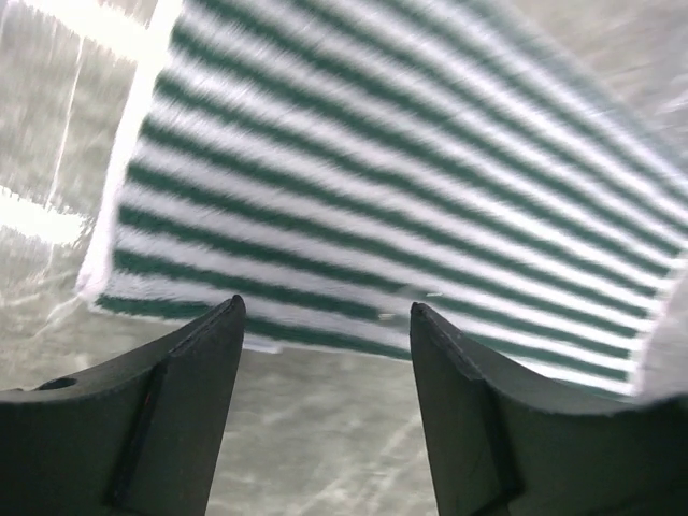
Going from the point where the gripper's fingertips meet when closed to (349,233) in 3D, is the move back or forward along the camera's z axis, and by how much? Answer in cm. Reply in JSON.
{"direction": "forward", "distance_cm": 6.6}

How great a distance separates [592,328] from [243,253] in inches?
10.71

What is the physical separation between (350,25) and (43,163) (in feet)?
0.456

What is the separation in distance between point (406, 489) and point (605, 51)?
30.7 cm

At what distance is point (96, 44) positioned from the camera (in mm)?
154

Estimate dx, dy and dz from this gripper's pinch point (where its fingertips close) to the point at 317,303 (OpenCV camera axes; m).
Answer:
(-0.007, 0.005, 0.071)

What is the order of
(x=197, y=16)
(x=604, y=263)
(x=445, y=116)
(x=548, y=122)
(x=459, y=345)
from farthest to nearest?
(x=604, y=263) > (x=548, y=122) > (x=445, y=116) > (x=197, y=16) > (x=459, y=345)

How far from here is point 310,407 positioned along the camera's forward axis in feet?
0.778

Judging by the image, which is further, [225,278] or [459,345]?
[225,278]

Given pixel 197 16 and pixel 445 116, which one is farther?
pixel 445 116

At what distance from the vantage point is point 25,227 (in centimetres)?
16.1

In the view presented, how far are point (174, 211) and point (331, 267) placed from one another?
80 millimetres

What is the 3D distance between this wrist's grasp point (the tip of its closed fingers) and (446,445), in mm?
64

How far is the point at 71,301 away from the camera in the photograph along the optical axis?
175 mm

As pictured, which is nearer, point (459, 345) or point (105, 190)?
point (459, 345)

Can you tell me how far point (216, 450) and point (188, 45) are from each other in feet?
0.489

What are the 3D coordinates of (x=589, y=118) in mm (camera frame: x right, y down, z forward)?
(153, -88, 258)

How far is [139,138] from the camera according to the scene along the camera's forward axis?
168 mm

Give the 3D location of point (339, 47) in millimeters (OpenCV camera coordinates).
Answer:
(-1, -96, 188)

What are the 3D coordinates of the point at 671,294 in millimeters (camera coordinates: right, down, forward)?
(275, 28, 348)

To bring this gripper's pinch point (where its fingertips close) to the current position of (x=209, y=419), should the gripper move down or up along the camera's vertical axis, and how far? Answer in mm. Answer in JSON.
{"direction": "down", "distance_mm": 26}

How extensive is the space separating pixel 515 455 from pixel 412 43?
193 mm

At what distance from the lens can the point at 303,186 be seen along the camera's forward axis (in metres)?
0.199

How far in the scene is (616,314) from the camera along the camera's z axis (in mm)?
326

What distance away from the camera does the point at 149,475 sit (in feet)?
0.264

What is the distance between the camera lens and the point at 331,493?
0.859 feet

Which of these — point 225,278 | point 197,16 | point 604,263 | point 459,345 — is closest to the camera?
point 459,345
